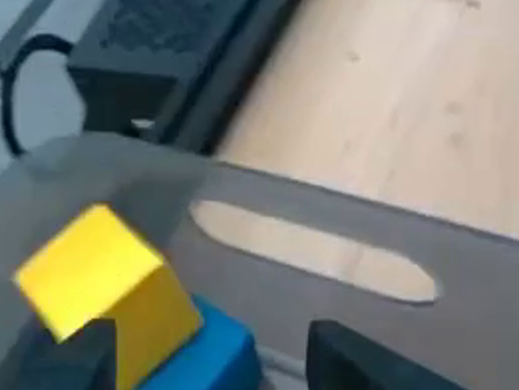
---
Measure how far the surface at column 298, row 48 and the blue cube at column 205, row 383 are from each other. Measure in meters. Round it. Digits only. 0.16
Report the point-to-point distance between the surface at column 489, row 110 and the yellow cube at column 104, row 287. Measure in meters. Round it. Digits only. 0.16
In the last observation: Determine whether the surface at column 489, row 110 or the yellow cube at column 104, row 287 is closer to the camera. yellow cube at column 104, row 287
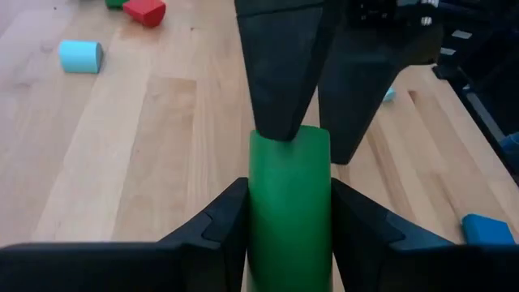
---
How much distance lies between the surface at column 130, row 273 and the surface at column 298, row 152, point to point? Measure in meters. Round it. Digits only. 0.06
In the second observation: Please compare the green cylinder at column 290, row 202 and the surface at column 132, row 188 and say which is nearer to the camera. green cylinder at column 290, row 202
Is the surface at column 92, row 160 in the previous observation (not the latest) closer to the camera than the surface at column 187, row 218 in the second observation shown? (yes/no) yes
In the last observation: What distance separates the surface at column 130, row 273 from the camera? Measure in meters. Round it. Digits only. 0.04
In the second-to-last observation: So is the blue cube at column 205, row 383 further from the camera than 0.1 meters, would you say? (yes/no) yes
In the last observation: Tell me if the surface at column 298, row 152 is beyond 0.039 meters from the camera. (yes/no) yes
